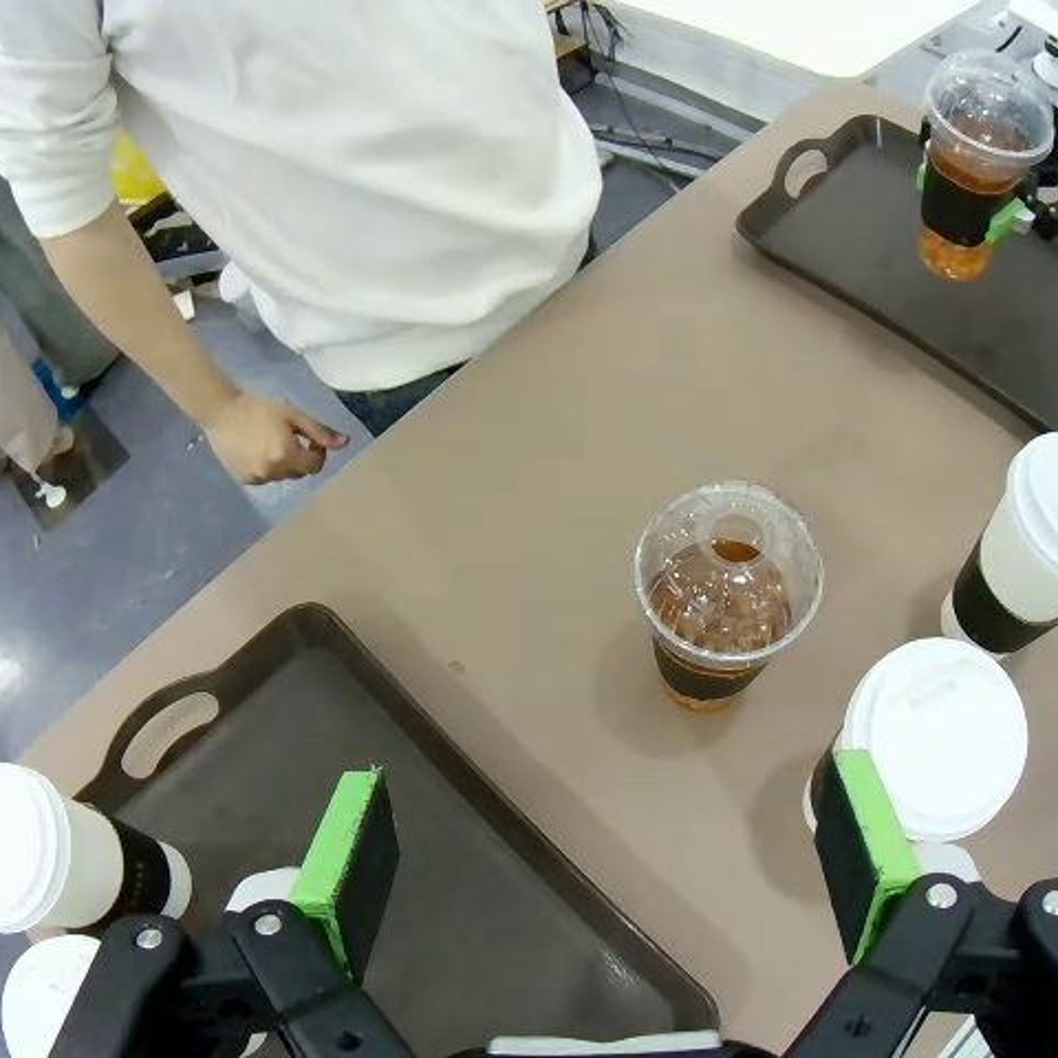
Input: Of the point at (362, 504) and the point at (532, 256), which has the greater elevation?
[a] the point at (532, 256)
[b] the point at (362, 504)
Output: a
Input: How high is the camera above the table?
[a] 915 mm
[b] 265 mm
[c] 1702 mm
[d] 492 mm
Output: d
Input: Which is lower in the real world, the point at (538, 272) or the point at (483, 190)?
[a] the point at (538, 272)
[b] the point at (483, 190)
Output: a
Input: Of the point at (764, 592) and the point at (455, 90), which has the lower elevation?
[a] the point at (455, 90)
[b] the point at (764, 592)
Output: b
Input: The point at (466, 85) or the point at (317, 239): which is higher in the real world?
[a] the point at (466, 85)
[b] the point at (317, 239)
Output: a
